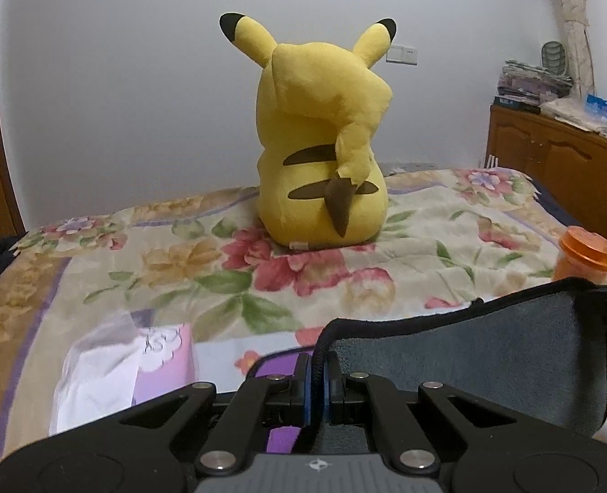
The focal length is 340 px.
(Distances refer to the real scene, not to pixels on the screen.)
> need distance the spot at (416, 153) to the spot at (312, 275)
138.9 centimeters
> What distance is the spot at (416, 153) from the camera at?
164.8 centimeters
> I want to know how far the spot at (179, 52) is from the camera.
118.1 centimeters
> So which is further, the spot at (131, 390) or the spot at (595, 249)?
The spot at (595, 249)
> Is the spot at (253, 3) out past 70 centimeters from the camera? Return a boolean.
True
